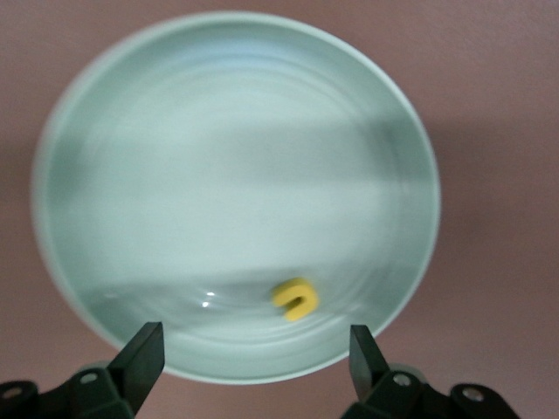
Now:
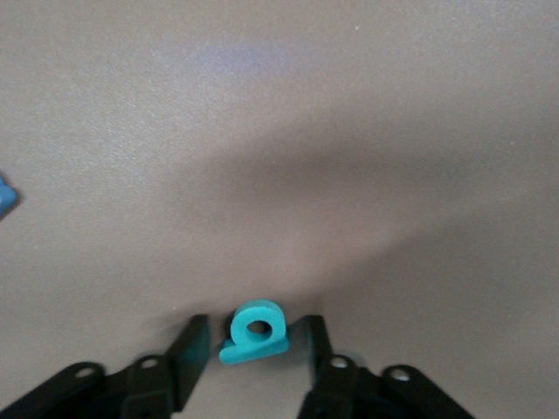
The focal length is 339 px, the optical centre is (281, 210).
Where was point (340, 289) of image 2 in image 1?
out of view
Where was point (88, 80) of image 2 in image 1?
out of view
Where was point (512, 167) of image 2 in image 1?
out of view
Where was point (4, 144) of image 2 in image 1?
out of view
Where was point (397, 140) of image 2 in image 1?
out of view
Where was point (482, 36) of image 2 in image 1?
out of view
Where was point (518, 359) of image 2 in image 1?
out of view
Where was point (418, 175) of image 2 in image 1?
out of view
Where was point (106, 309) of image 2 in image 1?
out of view
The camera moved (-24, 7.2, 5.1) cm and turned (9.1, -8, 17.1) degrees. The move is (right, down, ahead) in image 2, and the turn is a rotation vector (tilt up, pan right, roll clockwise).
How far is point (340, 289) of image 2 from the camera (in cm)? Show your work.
In image 1: out of view, so can't triangulate
Depth by eye ≈ 15.2 cm
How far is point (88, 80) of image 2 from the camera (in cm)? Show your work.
In image 1: out of view, so can't triangulate
Depth by eye ≈ 13.4 cm
